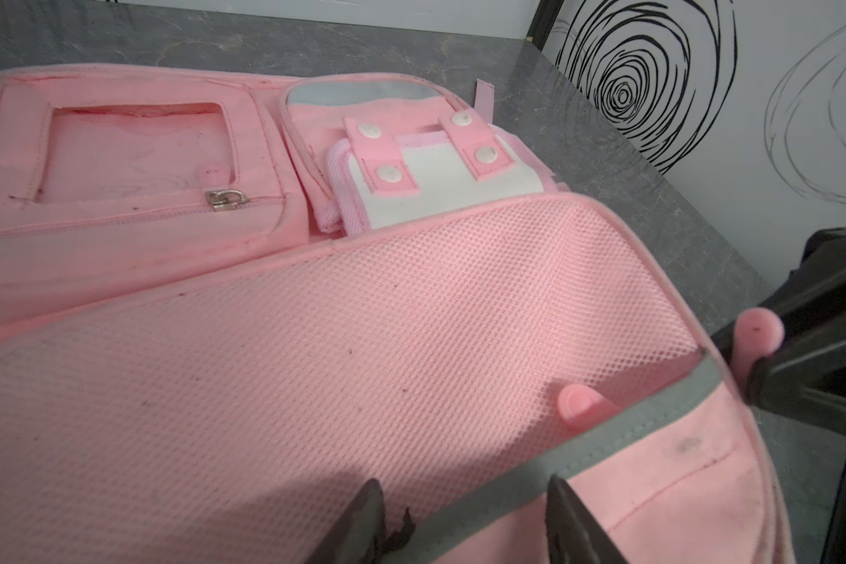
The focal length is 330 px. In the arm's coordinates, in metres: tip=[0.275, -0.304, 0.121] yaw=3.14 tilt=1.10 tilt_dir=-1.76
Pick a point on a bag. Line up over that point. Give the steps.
Bag: pixel (204, 408)
Going straight down, the gripper lands at: (464, 495)
Gap right in the image ≈ -0.075 m
Gap up in the image ≈ 0.021 m
Image right, in the arm's axes = (cos(yaw), sin(yaw)) = (cos(3.14), sin(3.14)) = (-1.000, 0.002)
Image up, in the arm's axes = (-sin(yaw), cos(yaw)) = (-0.002, -1.000)
Move = gap right · image right + gap up · image up = -0.075 · (-1.000, 0.002) + 0.021 · (-0.002, -1.000) = (0.075, -0.021) m
Target = tip + move = (0.275, -0.304) + (0.075, -0.021) = (0.350, -0.325) m
Length of the move = √(0.075² + (-0.021)²) = 0.078 m
Lined up before moving (within 0.02 m)? 0.078 ≥ 0.02, so no
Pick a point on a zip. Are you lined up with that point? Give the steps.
Zip: pixel (131, 218)
Going straight down, the gripper lands at: (464, 495)
Gap right in the image ≈ -0.129 m
Gap up in the image ≈ 0.092 m
Image right, in the arm's axes = (cos(yaw), sin(yaw)) = (cos(3.14), sin(3.14)) = (-1.000, 0.002)
Image up, in the arm's axes = (-sin(yaw), cos(yaw)) = (-0.002, -1.000)
Move = gap right · image right + gap up · image up = -0.129 · (-1.000, 0.002) + 0.092 · (-0.002, -1.000) = (0.129, -0.092) m
Target = tip + move = (0.275, -0.304) + (0.129, -0.092) = (0.404, -0.396) m
Length of the move = √(0.129² + (-0.092)²) = 0.158 m
Lined up (within 0.02 m)? 0.158 ≥ 0.02, so no
